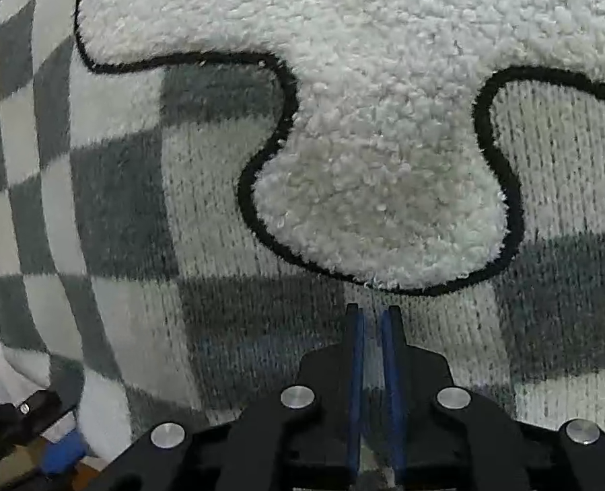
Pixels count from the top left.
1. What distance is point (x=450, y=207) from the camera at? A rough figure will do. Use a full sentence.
From where the picture was taken, point (x=450, y=207) is about 10 centimetres away.
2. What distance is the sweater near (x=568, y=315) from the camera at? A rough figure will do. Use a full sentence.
From where the picture was taken, the sweater near (x=568, y=315) is about 10 centimetres away.
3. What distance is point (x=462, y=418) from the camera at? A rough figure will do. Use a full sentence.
From where the picture was taken, point (x=462, y=418) is about 7 centimetres away.
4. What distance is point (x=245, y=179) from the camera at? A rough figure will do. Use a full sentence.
From where the picture was taken, point (x=245, y=179) is about 13 centimetres away.
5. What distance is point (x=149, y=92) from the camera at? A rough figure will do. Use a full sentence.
From where the picture was taken, point (x=149, y=92) is about 14 centimetres away.
